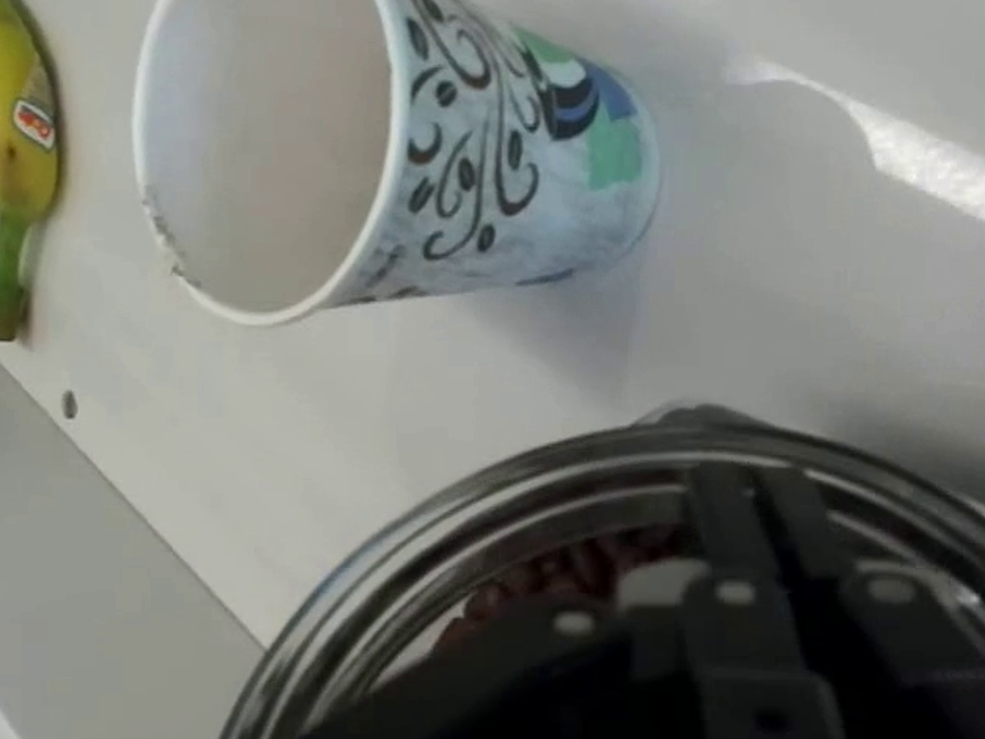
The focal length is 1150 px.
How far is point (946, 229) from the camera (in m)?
0.269
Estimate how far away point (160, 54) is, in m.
0.260
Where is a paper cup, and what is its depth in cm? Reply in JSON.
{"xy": [450, 134], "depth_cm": 23.0}
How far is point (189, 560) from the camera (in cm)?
45.8
